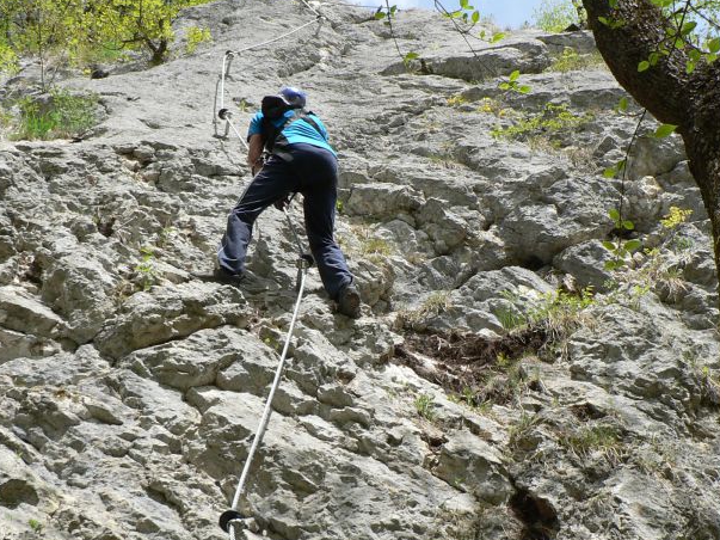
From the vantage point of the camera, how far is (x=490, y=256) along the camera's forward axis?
7.79 metres

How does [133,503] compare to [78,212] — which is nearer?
[133,503]

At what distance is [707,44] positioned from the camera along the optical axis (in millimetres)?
3987

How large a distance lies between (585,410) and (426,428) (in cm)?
109

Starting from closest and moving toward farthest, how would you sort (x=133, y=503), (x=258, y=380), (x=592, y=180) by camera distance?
(x=133, y=503) < (x=258, y=380) < (x=592, y=180)

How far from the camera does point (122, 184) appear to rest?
7.11 m

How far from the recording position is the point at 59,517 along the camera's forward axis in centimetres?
436

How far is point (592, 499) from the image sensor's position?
5180 mm

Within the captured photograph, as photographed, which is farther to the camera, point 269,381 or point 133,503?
point 269,381

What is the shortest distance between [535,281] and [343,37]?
639cm

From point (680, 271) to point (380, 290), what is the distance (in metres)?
2.46

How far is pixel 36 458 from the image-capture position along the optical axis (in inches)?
189

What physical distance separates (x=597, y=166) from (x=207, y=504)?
5.50 m

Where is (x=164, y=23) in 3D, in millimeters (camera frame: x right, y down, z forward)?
(-2809, -3534, 12887)

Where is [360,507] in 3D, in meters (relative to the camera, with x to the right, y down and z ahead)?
(0.00, 1.34, 4.98)

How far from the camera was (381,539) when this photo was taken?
15.9 ft

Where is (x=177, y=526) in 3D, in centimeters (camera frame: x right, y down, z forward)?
(-97, 137, 469)

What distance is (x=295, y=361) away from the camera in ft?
19.4

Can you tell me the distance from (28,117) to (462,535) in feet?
18.3

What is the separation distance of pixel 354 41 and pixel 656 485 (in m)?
8.81

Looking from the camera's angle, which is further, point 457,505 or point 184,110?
point 184,110

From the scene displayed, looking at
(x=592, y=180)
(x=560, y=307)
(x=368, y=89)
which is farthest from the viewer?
(x=368, y=89)

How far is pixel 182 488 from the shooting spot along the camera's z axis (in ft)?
16.1
